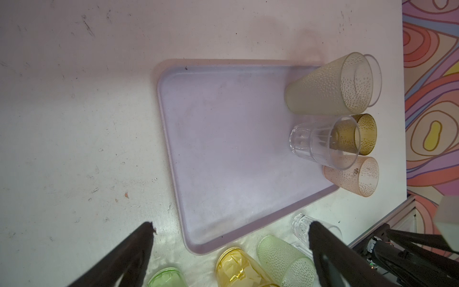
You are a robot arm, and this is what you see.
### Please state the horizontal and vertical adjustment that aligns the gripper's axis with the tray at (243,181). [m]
right: 0.023, down: 0.101

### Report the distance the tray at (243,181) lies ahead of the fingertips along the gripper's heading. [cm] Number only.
16.2

